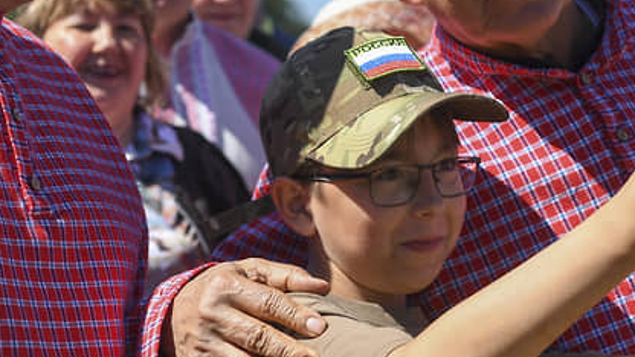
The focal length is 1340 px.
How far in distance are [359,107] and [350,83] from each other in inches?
2.7

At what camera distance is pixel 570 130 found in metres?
2.65

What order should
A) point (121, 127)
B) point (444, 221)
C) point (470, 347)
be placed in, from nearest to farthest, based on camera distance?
point (470, 347)
point (444, 221)
point (121, 127)

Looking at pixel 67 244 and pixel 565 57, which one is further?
pixel 565 57

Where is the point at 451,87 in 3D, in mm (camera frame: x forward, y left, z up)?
(2749, -271, 185)

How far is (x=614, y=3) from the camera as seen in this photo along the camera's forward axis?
2813 millimetres

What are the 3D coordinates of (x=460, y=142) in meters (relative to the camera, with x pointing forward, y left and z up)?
(2.61, -0.27, 0.07)

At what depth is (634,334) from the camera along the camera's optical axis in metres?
2.53

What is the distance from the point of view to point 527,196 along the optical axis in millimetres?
2598

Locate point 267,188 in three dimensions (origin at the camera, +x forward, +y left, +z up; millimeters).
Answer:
(2644, 98, -19)

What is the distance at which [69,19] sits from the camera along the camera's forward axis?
4100 mm

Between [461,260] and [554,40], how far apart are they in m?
0.49

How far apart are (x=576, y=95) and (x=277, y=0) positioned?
45.1 meters

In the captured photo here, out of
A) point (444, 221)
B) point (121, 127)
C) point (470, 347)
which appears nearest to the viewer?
point (470, 347)

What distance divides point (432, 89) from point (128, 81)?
6.02 feet

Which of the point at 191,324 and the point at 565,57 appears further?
the point at 565,57

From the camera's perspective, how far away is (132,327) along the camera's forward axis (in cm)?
248

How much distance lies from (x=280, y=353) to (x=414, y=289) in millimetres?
350

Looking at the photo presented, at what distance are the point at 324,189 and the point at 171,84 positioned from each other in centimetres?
268

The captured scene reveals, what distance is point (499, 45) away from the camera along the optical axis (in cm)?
269

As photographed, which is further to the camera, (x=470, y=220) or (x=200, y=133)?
(x=200, y=133)

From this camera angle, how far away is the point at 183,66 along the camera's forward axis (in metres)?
5.16

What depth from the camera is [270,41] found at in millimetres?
6592
